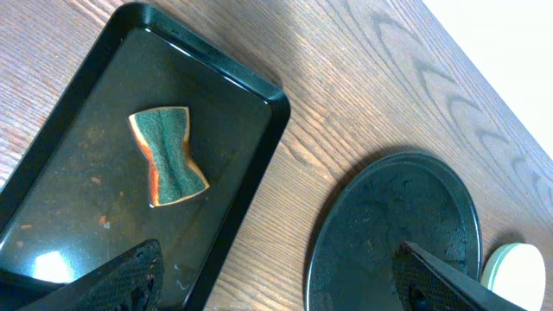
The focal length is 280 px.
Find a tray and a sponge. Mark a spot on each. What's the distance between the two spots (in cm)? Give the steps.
Tray: at (78, 216), depth ≈ 25.5 cm
Sponge: at (160, 124), depth ≈ 26.0 cm
Offset in the image plane ≈ 11.2 cm
Depth offset = 26.0 − 25.5 = 0.5 cm
Straight-line distance = √(offset in the image plane² + depth offset²) = √(11.2² + 0.5²) = 11.2 cm
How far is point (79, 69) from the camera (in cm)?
22.3
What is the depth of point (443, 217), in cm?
47.7
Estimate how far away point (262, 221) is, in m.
0.34
